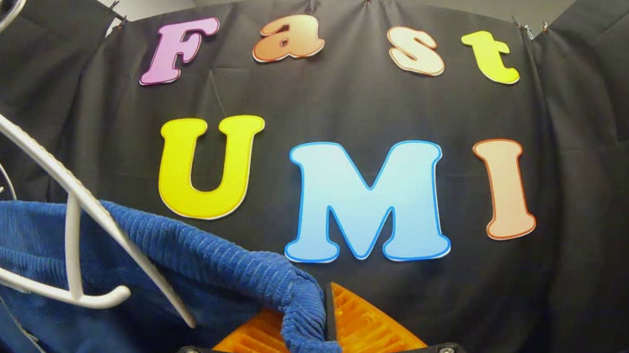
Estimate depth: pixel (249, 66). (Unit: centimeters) about 69.7 cm
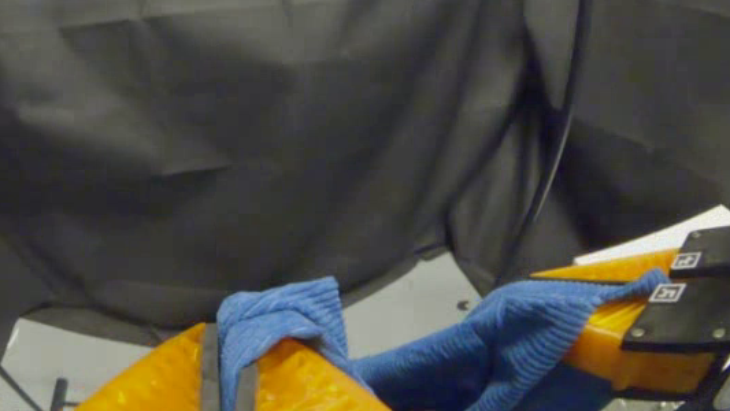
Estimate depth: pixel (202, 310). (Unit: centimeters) about 114.5 cm
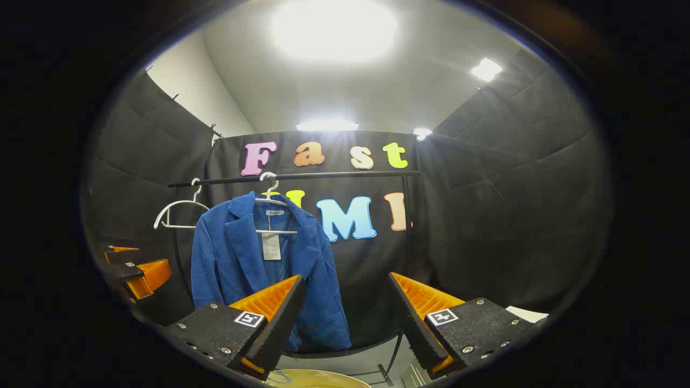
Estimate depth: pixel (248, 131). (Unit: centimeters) about 265.2 cm
